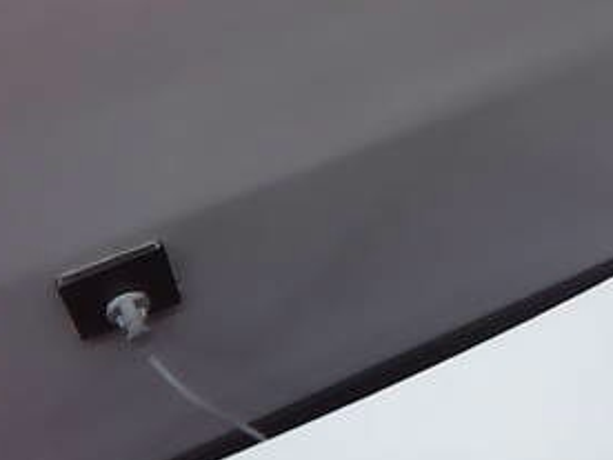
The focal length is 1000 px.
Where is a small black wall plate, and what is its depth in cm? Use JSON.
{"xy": [87, 287], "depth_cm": 80.6}
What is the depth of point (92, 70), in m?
0.662
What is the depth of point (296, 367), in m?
1.041
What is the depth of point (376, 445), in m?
0.420
